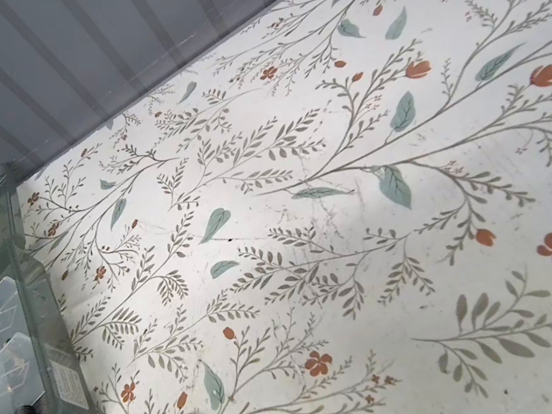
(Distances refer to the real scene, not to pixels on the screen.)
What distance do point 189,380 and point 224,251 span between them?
0.09 meters

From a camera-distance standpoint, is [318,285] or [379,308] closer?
[379,308]

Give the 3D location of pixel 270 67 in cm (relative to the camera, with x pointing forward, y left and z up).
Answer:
(40.5, 0.9, 11.4)

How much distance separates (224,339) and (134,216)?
15.9 centimetres

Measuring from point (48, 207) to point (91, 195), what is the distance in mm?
66

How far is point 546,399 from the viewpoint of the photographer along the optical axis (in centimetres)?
19.4

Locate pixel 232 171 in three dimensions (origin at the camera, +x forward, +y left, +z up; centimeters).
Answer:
(35.5, 3.8, 2.6)

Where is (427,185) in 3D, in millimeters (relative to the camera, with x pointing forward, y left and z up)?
(275, -89, 10)

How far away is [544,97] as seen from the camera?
0.28 meters

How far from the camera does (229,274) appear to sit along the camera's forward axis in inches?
11.83

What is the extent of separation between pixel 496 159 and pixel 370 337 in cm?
11.9

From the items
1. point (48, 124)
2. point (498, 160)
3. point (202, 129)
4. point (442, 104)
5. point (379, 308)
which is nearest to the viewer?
point (379, 308)

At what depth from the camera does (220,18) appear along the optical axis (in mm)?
473

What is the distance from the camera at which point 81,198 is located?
1.419 feet

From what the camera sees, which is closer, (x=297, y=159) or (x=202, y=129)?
(x=297, y=159)

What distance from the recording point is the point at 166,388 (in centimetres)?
27.1

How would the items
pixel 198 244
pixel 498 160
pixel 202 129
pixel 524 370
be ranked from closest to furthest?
pixel 524 370, pixel 498 160, pixel 198 244, pixel 202 129

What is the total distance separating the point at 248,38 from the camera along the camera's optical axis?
44.3 centimetres

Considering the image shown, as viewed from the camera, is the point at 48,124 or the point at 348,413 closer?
the point at 348,413

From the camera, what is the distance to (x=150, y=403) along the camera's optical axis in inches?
10.61

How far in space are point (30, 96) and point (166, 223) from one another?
25.7cm

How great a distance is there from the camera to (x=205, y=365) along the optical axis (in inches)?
10.59

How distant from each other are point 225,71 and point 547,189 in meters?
0.29
